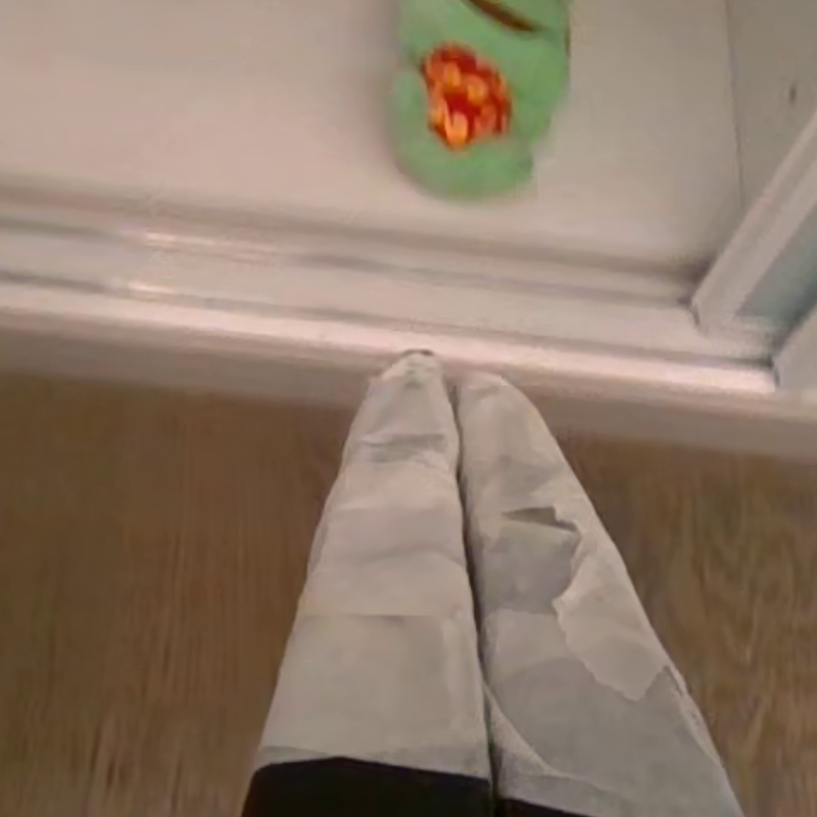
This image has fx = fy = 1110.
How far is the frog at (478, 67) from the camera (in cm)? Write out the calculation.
Actual size ≈ 11.2 cm
Edges: (403, 58), (568, 78)
Size in the image = √((568 − 403)² + (78 − 58)²) = 166 px
Distance from the camera = focal length × actual size ÷ size in the image = 1110 × 11.2 ÷ 166 = 74.9 cm
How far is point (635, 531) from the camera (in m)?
0.748
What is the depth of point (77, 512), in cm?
72.5
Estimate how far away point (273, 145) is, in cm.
75.4
